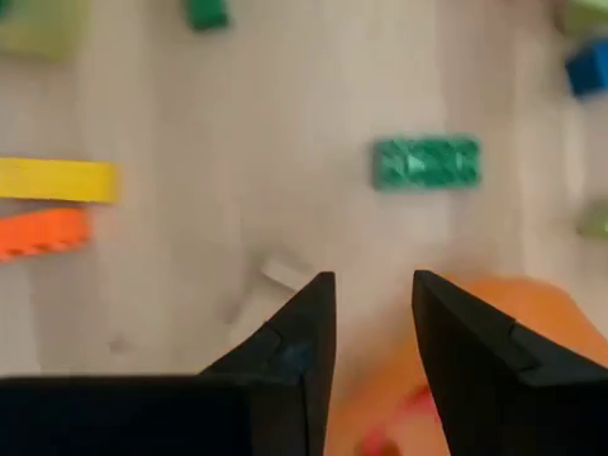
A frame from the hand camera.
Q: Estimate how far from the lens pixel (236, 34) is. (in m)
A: In this image, the depth of pixel (236, 34) is roughly 0.269 meters.
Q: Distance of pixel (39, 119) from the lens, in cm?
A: From the lens, pixel (39, 119) is about 27.7 centimeters away.
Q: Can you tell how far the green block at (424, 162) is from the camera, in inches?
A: The depth of the green block at (424, 162) is 9.8 inches.
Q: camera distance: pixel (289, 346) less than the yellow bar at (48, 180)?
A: yes
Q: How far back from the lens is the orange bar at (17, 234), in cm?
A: Seen from the camera, the orange bar at (17, 234) lies at a depth of 25.1 centimeters.
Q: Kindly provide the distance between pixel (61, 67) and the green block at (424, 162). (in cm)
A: The green block at (424, 162) lies at a distance from pixel (61, 67) of about 24.0 centimeters.
